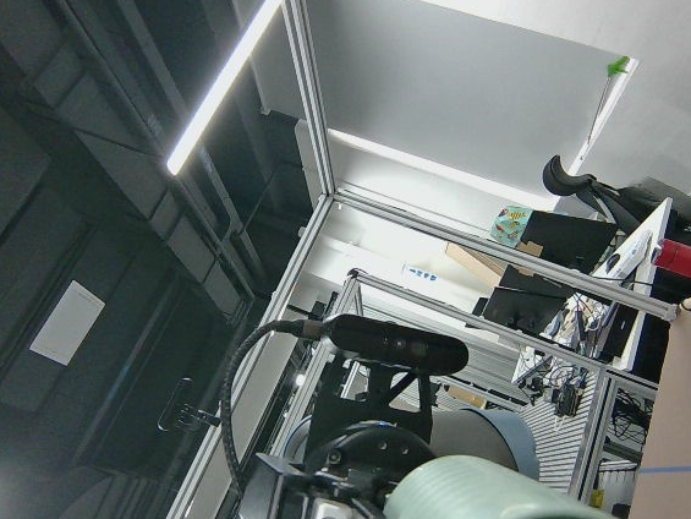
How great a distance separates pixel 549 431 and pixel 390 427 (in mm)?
2183

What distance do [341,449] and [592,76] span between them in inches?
138.36

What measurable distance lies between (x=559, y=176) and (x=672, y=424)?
1650 mm

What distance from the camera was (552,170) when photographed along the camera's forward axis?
103.11 inches

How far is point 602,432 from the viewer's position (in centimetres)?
180.0

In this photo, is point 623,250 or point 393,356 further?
point 623,250

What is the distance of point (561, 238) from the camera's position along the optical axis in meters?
2.128

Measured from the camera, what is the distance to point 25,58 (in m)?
2.456

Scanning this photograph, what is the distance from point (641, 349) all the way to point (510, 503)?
205.2 centimetres

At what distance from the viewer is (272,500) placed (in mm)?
209

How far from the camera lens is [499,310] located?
8.618 feet

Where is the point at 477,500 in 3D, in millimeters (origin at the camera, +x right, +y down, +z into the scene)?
(33, 60, 139)

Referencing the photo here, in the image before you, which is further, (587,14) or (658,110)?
(658,110)

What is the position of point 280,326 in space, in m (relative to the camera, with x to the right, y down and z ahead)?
(-0.039, 0.040, 0.339)

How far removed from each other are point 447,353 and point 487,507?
20.3 centimetres

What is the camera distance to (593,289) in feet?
4.437

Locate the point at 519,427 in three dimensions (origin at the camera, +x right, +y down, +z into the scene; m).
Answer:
(0.136, 0.132, 0.438)

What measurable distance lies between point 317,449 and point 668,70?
10.938ft

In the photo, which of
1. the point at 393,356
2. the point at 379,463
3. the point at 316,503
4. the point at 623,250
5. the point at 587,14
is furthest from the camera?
the point at 587,14

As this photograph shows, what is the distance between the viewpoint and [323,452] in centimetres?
30.1

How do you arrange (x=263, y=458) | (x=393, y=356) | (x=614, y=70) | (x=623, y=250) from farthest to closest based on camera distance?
(x=614, y=70) → (x=623, y=250) → (x=393, y=356) → (x=263, y=458)

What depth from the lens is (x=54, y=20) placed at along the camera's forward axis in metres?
2.564
